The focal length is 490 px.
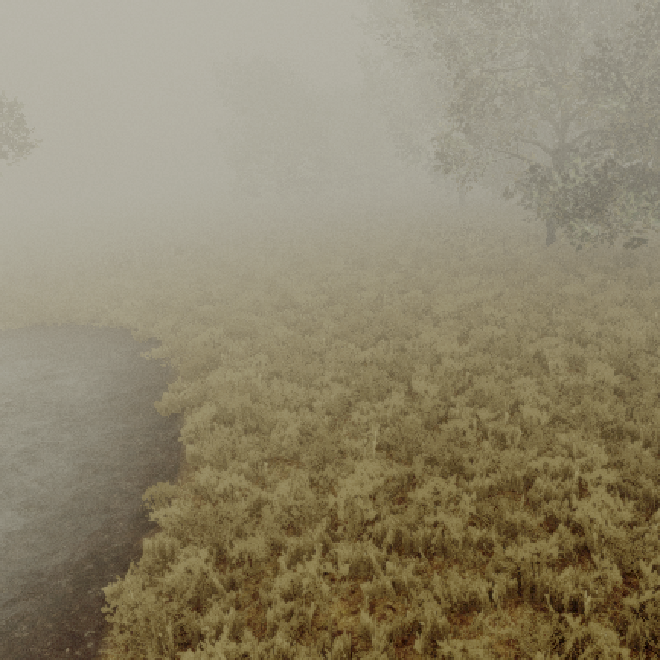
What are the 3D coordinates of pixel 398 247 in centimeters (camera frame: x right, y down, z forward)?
(322, -379, 2200)

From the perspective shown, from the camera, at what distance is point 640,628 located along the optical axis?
4.29 meters

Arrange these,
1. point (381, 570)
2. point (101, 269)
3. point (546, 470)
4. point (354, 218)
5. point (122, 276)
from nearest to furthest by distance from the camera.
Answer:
point (381, 570)
point (546, 470)
point (122, 276)
point (101, 269)
point (354, 218)

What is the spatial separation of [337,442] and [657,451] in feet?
15.1

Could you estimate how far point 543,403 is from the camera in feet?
26.2

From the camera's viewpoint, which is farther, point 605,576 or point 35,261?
point 35,261

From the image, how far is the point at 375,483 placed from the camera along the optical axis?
20.6 ft

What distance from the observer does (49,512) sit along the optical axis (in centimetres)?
737

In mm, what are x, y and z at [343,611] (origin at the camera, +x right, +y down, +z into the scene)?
(170, 2908, 5148)

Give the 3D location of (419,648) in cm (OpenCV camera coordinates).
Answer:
(83, 288, 444)

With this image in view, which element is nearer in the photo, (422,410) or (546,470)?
(546,470)

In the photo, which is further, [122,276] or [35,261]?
[35,261]

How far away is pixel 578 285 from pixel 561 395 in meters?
5.96

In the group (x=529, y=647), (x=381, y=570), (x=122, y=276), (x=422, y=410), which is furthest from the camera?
(x=122, y=276)

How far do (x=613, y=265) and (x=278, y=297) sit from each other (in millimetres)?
11555

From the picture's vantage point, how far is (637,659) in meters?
4.09

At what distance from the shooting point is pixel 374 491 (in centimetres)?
629

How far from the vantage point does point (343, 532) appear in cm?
586

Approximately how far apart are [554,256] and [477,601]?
1607cm
